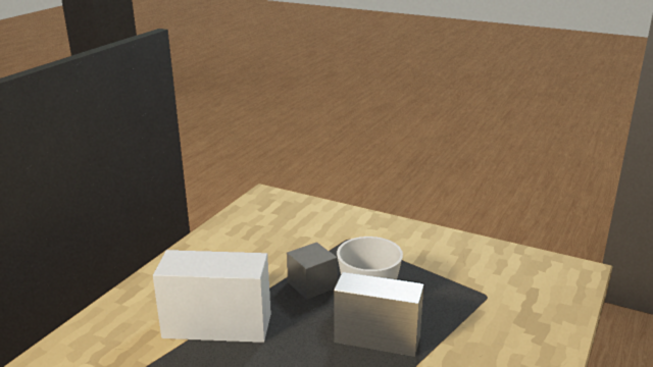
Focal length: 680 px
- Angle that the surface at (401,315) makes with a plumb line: 0°
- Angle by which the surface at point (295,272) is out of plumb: 0°
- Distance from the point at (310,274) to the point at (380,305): 13.9 cm
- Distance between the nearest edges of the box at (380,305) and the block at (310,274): 6.9 cm
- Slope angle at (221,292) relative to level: 90°
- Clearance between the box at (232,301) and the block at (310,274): 5.5 cm
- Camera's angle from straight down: 64°
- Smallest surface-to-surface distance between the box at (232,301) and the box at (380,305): 8.5 cm
